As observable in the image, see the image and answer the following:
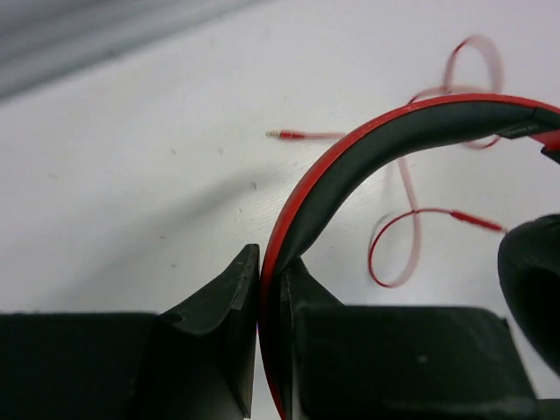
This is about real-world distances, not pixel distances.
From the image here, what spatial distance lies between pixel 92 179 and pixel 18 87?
0.355 feet

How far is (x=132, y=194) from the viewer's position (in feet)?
1.070

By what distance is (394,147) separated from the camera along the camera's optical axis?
4.68 inches

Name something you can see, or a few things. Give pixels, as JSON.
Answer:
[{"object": "band", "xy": [353, 166]}]

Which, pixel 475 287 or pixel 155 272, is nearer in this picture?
pixel 155 272

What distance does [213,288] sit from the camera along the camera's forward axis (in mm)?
96

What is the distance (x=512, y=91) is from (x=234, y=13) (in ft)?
1.101

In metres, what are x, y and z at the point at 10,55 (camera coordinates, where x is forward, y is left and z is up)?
(0.327, 0.255, 0.146)

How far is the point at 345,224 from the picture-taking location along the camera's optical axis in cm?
36.5

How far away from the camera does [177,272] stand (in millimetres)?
332

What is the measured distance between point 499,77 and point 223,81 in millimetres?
325

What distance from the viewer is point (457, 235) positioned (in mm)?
390

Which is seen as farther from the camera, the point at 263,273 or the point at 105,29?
the point at 105,29

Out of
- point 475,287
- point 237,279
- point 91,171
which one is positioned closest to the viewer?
point 237,279

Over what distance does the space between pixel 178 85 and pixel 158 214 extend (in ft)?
0.412

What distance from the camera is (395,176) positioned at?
37.7cm

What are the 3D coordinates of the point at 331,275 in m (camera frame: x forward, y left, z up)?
(0.361, -0.053, -0.067)

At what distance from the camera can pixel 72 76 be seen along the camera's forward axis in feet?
1.065
